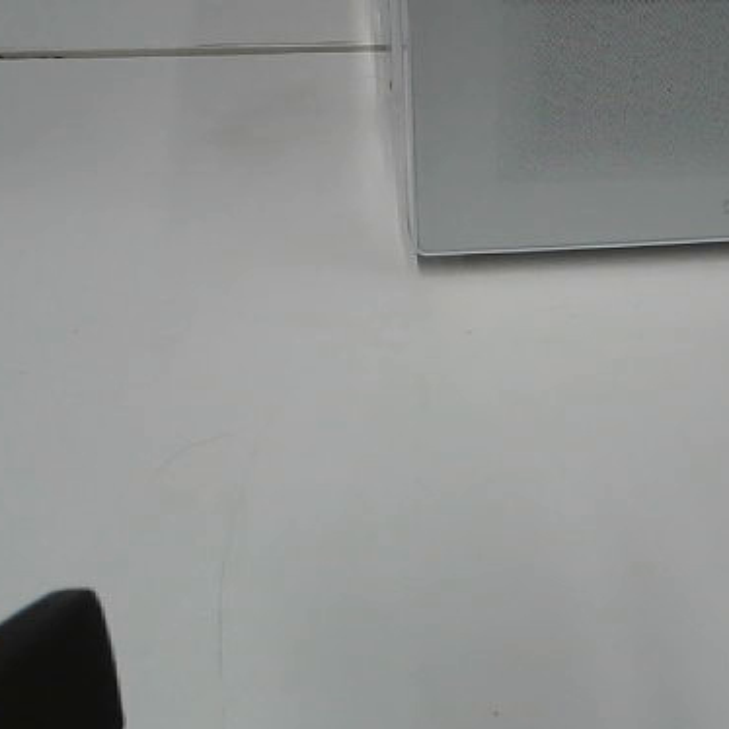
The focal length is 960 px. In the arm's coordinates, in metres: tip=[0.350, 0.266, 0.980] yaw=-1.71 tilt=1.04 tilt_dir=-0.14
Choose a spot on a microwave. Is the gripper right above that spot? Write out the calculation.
Microwave: at (562, 125)
Where the gripper would land: below the image
Error right in the image ≈ 0.037 m
Error up in the image ≈ 0.374 m
Image right, in the arm's axes = (cos(yaw), sin(yaw)) = (cos(-1.71), sin(-1.71)) = (-0.139, -0.990)
Image up, in the arm's axes = (-sin(yaw), cos(yaw)) = (0.990, -0.139)
Move = error right · image right + error up · image up = 0.037 · (-0.139, -0.990) + 0.374 · (0.990, -0.139) = (0.365, -0.089) m
Target = tip + move = (0.350, 0.266) + (0.365, -0.089) = (0.715, 0.177) m
Length of the move = √(0.365² + (-0.089)²) = 0.376 m
Lined up (within 0.02 m)? 0.376 ≥ 0.02, so no
